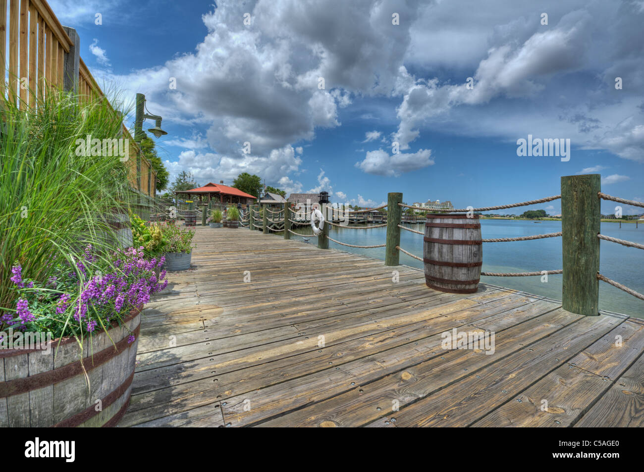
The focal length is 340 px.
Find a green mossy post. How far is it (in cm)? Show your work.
Position in the image: (580, 243)
Endpoints: (580, 175), (581, 314)
Size in pixels = sqrt((581 - 580)**2 + (314 - 175)**2) = 139 px
True size ~ 126.9 cm
Distance = focal length * true size / size in pixels = 340 * 126.9 / 139 = 310.4 cm
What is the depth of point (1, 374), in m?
1.38
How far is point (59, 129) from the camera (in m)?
1.84
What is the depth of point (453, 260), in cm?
366.5
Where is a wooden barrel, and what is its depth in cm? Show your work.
Position in the image: (453, 253)
Endpoints: (451, 214), (455, 293)
Size in pixels = sqrt((455 - 451)**2 + (293 - 214)**2) = 79 px
True size ~ 84.0 cm
Distance = focal length * true size / size in pixels = 340 * 84.0 / 79 = 361.5 cm
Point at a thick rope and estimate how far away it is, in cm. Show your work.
Position in the image: (491, 208)
Endpoints: (398, 205), (560, 197)
Size in pixels = sqrt((560 - 398)**2 + (205 - 197)**2) = 162 px
True size ~ 170.1 cm
Distance = focal length * true size / size in pixels = 340 * 170.1 / 162 = 357.0 cm
